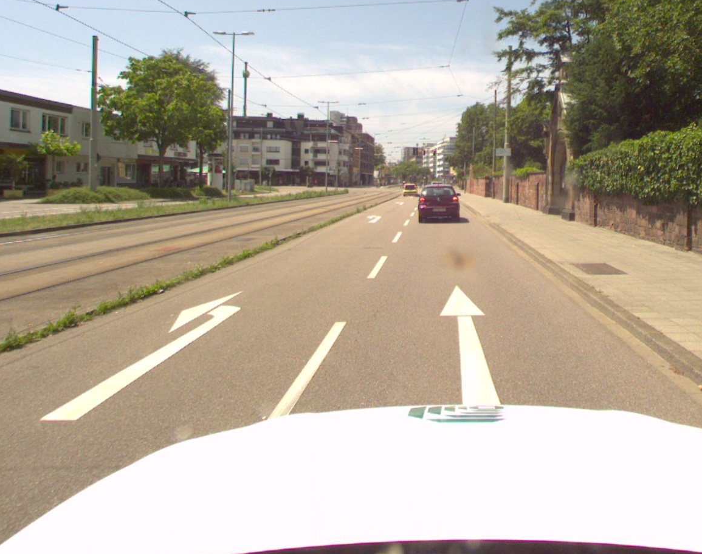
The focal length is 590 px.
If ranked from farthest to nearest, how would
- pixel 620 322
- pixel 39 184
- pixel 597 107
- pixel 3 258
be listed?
pixel 39 184 → pixel 597 107 → pixel 3 258 → pixel 620 322

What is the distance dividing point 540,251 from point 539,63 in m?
16.3

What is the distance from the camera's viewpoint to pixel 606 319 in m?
6.12

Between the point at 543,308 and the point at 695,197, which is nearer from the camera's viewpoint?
the point at 543,308

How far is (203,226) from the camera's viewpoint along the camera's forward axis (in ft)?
67.8

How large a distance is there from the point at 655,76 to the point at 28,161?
46.6 m

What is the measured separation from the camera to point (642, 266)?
9125 millimetres

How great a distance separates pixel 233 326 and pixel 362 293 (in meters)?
2.09

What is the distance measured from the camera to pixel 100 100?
46.3 metres

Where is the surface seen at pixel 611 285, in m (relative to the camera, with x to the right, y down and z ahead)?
(3.53, 0.14, 7.58)

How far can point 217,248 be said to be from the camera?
1411 centimetres

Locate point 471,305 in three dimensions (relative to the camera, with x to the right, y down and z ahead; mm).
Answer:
(1505, 349, 7183)

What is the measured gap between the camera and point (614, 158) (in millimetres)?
14474

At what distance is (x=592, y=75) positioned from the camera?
672 inches

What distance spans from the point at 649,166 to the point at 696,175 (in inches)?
88.7

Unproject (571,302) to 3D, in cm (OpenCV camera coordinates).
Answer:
(280, 33, 720)

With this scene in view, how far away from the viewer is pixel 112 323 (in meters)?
7.19

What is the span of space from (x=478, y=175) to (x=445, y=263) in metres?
54.2

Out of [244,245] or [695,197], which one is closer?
[695,197]

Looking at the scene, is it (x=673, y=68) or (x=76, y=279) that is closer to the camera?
(x=76, y=279)

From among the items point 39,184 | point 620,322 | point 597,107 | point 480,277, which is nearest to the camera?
point 620,322

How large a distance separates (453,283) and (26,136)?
144 feet

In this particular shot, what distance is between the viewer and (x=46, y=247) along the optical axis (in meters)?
14.4
